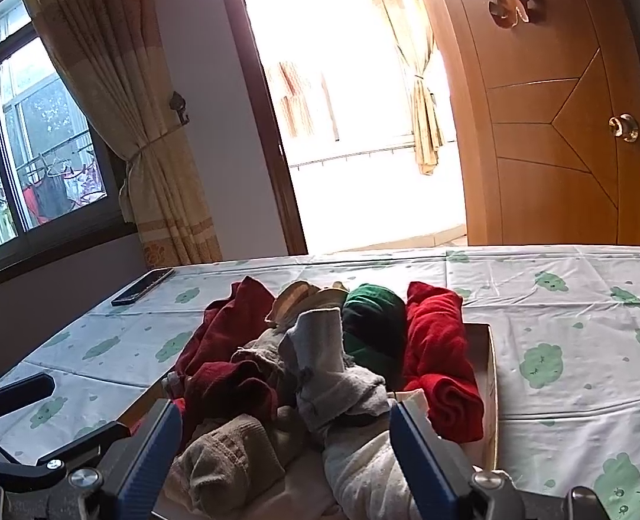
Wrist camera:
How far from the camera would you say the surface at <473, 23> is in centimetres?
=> 97 centimeters
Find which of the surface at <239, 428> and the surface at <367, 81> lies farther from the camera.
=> The surface at <367, 81>
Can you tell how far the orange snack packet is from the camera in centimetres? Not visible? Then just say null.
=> null
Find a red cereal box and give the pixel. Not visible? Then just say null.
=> null
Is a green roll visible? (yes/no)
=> Yes
